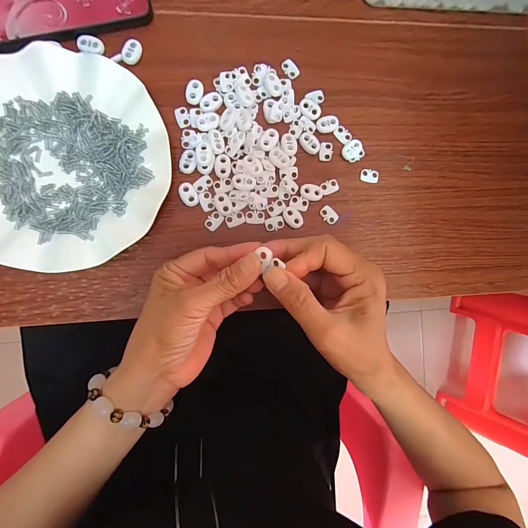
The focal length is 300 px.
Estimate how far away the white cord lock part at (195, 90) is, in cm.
28.3
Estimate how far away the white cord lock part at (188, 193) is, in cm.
28.1
